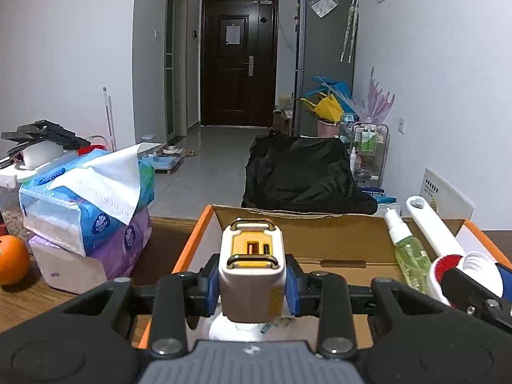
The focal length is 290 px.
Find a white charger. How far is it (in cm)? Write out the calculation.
Position in the image: (251, 272)
Endpoints: (218, 270), (285, 272)
Apparent size = sqrt((285 - 218)**2 + (272 - 270)**2) = 67 px
Actual size ~ 2.9 cm
Depth = focal length * actual size / apparent size = 290 * 2.9 / 67 = 12.6 cm
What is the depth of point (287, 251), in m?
0.338
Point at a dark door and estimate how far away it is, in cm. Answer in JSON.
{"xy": [238, 62], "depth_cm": 415.8}
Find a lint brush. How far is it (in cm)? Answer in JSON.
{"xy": [436, 233], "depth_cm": 26.4}
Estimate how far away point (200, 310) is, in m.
0.097
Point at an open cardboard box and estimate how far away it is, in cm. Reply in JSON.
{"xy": [337, 237], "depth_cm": 32.6}
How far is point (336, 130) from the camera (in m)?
2.230
